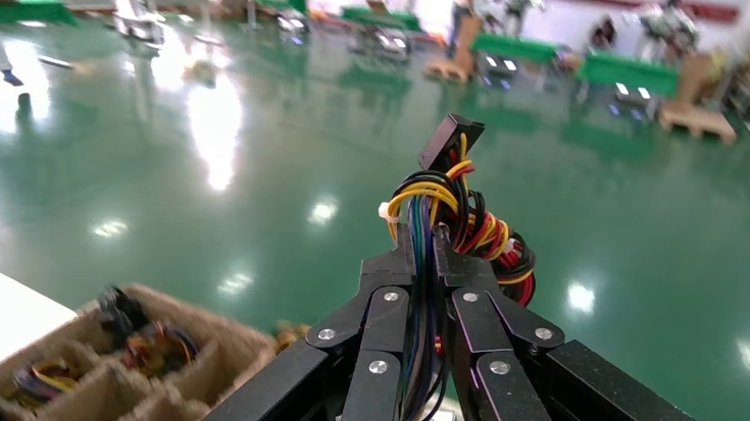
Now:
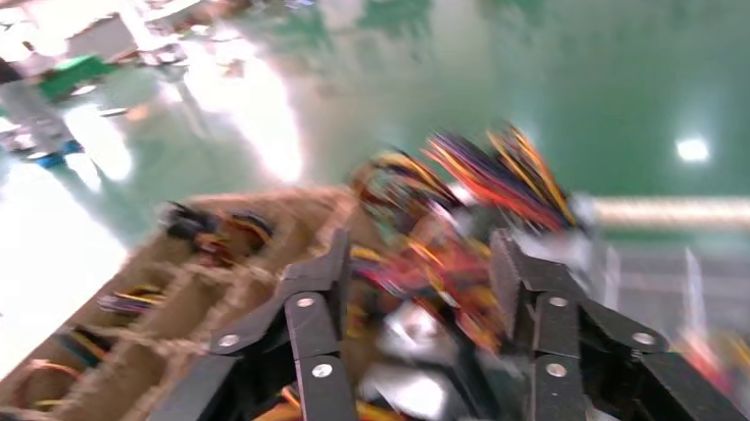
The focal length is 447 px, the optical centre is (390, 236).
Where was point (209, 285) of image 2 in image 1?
[122, 387]
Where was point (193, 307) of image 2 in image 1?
[100, 406]
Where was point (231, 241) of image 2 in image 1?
[154, 348]
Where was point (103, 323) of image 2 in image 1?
[7, 395]
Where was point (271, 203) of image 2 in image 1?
[203, 322]
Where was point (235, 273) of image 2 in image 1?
[149, 383]
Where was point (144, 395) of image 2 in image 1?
out of view
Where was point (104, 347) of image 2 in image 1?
out of view
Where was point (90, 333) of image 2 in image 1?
out of view
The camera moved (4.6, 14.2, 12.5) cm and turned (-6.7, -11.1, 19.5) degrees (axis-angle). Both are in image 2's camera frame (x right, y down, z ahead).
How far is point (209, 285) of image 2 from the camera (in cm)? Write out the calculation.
Same point in image 1: (122, 387)
Lens distortion: small
Corrected for the turn = (122, 387) rotated by (6.7, 11.1, -19.5) degrees = (283, 379)
Disparity in y = 379 − 285 = 94 px
Pixels from centre = 379 − 236 = 143 px
Depth = (focal length × move down − pixels from centre × move ahead) ÷ disparity = (447 × 14.2 − 143 × 12.5) ÷ 94 = (6347.4 − 1787.5) ÷ 94 = 4559.9 ÷ 94 = 48.5 cm
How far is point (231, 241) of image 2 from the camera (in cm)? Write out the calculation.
Same point in image 1: (154, 348)
Lens distortion: small
Corrected for the turn = (154, 348) rotated by (6.7, 11.1, -19.5) degrees = (296, 340)
Disparity in y = 340 − 241 = 99 px
Pixels from centre = 340 − 236 = 104 px
Depth = (focal length × move down − pixels from centre × move ahead) ÷ disparity = (447 × 14.2 − 104 × 12.5) ÷ 99 = (6347.4 − 1300) ÷ 99 = 5047.4 ÷ 99 = 51.0 cm
